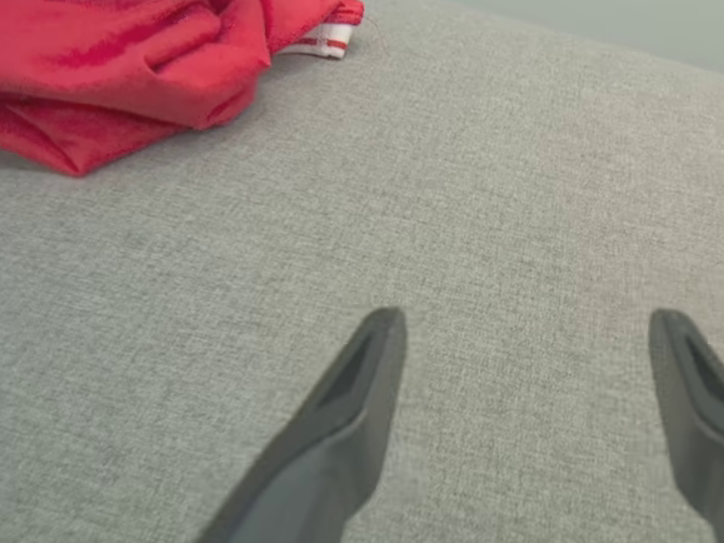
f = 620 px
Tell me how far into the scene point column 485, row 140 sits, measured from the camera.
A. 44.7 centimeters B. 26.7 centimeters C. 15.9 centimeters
B. 26.7 centimeters
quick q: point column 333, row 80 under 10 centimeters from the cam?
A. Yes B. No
B. No
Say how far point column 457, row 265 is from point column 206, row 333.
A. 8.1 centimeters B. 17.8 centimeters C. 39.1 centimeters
A. 8.1 centimeters
